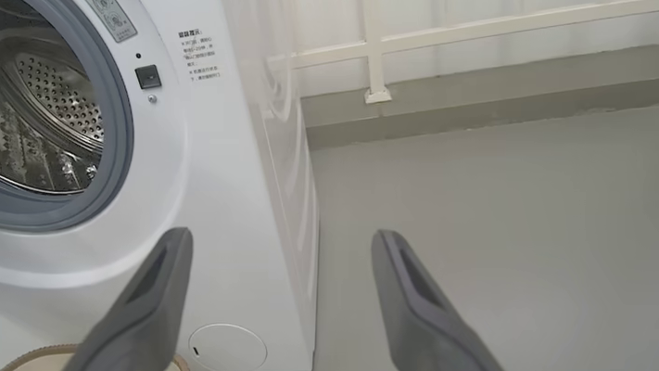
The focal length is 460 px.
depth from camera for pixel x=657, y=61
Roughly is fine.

133 centimetres, roughly.

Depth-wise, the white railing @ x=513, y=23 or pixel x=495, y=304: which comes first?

Pixel x=495, y=304 is nearer the lens.

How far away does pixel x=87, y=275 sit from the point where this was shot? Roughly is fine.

Close to 57 centimetres.

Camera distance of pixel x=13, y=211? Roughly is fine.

The depth is 54 centimetres.

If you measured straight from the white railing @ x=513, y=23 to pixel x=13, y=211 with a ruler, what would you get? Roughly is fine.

Close to 132 centimetres.

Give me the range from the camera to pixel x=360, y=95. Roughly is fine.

Depth: 145 centimetres.

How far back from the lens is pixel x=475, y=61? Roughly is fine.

Looks like 151 centimetres.

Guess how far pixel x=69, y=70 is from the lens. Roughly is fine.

80 centimetres, roughly.

